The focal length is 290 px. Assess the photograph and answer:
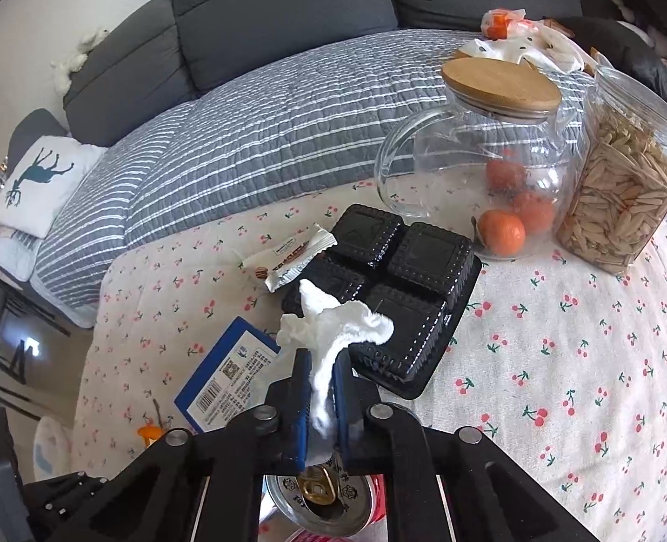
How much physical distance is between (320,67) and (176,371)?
512mm

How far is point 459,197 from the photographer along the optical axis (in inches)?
7.40

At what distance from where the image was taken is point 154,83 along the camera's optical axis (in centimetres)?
57.9

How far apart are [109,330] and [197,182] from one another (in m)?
0.232

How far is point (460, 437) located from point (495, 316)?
142mm

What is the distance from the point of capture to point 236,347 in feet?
0.645

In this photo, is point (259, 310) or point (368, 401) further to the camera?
point (259, 310)

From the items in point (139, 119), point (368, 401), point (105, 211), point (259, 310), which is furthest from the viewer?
point (139, 119)

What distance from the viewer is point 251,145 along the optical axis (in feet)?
1.022

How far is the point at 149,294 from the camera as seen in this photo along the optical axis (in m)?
0.290

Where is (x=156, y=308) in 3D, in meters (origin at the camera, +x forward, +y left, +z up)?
(0.275, 0.198, -0.040)

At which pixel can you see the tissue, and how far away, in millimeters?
(334, 329), 116 millimeters

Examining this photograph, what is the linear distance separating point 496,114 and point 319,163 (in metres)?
0.193

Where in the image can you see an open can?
(320,497)

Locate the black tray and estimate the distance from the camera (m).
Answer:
(390, 291), 0.175 m

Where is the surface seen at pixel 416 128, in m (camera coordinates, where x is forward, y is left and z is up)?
(0.152, -0.050, 0.085)

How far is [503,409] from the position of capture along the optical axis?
14.3 cm

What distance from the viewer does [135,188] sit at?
1.425ft

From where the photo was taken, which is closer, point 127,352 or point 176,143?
point 127,352

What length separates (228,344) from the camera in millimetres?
200
